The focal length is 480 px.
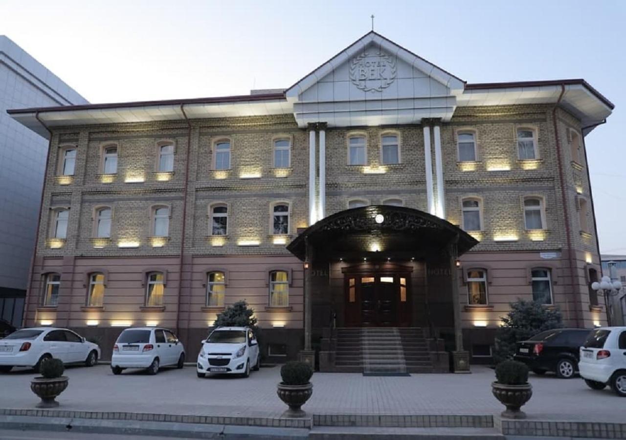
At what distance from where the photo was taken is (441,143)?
841 inches

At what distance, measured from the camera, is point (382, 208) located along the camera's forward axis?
16.3 m

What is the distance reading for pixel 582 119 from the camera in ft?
74.3

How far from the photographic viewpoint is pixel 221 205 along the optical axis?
22156 millimetres

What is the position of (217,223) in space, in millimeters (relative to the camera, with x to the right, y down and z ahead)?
(-4419, 170, 22141)

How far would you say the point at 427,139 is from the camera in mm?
20984

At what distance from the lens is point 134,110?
22.4 m

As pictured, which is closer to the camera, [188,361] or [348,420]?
[348,420]

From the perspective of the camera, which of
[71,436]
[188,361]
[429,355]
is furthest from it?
[188,361]

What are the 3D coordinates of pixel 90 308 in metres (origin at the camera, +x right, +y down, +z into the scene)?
(-10.17, 4.04, 21.81)

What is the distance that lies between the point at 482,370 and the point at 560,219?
764 cm

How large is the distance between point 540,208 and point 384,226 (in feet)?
27.4

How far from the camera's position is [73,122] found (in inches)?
930

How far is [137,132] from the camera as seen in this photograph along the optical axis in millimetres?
23375

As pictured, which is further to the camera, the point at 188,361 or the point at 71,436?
the point at 188,361

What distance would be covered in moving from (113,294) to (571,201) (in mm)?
20768

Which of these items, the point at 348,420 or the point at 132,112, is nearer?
the point at 348,420

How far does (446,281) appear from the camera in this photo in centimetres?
1966

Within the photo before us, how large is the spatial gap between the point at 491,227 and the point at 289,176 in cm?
916

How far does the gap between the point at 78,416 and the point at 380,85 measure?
17255 mm

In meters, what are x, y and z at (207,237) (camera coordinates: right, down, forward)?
(-4.83, 0.82, 21.84)

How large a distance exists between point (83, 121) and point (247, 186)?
899 centimetres

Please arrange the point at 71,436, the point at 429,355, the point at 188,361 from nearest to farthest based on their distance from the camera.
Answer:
the point at 71,436, the point at 429,355, the point at 188,361
